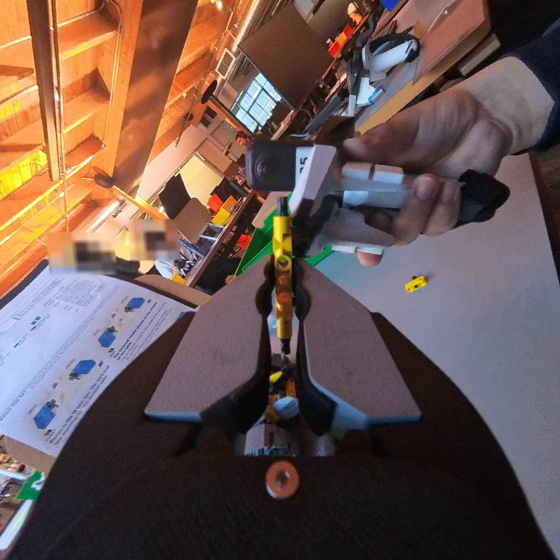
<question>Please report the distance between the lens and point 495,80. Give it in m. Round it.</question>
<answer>0.19</answer>
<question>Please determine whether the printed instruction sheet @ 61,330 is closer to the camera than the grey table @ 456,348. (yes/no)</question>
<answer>no</answer>
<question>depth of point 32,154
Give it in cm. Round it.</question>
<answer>404</answer>
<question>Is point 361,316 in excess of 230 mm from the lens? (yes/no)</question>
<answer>no</answer>
